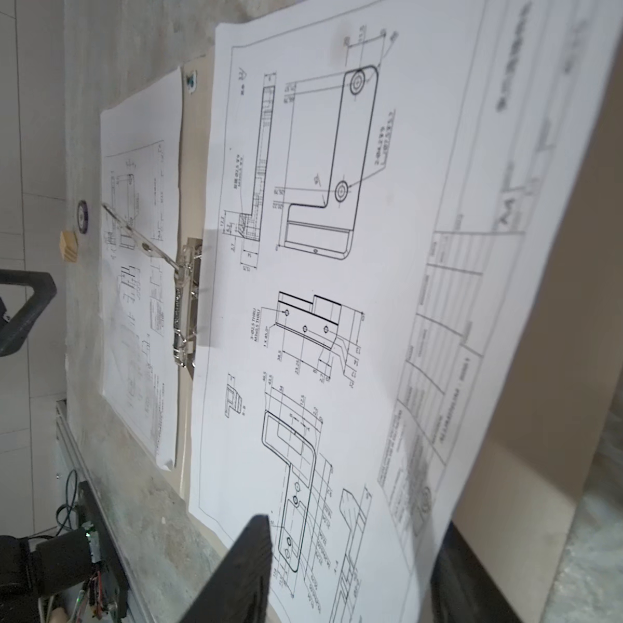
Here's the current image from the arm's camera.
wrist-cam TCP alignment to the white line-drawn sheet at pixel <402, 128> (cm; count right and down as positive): [2.2, -9.2]
